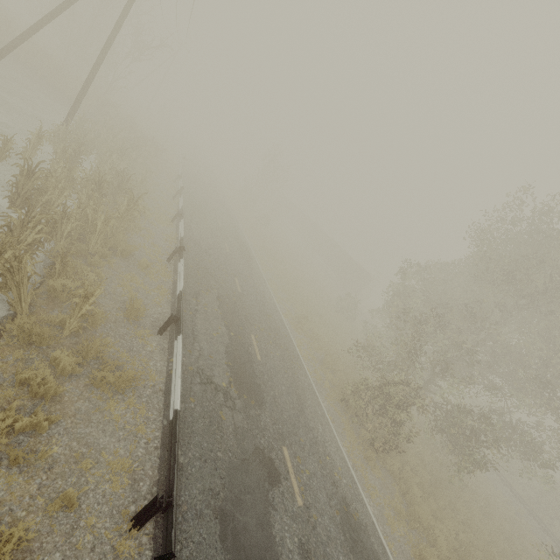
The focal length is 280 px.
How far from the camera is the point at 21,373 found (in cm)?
529

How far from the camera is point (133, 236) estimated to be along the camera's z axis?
12586 mm

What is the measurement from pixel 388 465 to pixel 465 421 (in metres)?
4.67

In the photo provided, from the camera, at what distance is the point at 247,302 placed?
15.2 metres

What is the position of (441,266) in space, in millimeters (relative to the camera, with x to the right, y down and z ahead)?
(13540, -1138, 23484)

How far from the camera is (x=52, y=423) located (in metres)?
5.11

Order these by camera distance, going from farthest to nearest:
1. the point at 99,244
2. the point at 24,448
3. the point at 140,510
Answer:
the point at 99,244, the point at 140,510, the point at 24,448

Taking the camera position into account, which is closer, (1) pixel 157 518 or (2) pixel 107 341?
(1) pixel 157 518

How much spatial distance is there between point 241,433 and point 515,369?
15471 mm

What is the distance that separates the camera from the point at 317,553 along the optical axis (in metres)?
6.59

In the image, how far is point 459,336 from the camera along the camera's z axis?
1725 cm

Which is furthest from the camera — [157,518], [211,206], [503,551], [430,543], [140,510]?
[211,206]

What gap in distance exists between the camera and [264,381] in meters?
10.5

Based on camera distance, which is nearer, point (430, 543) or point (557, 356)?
point (430, 543)

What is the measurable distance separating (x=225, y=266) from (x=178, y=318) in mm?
8517

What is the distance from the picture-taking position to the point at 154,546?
4793mm

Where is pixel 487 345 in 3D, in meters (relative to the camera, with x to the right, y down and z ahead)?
(12.59, 3.95, 16.97)

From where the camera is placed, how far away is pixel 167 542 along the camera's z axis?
432cm

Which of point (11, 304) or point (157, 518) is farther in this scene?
point (11, 304)

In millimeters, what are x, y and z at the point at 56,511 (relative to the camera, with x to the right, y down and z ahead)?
(-3471, 3594, 4348)
